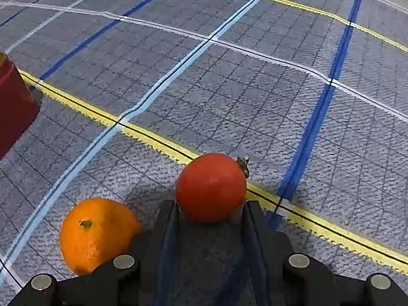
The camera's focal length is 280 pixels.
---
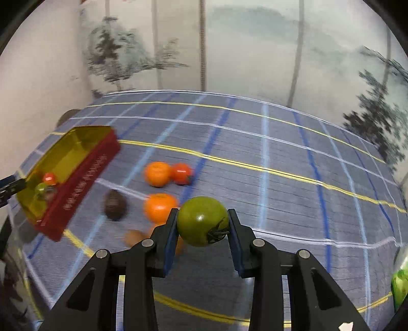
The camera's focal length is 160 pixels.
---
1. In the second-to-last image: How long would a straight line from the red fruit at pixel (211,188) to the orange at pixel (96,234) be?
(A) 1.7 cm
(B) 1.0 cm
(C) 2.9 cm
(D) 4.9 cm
D
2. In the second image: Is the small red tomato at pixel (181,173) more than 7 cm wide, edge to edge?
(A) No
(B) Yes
A
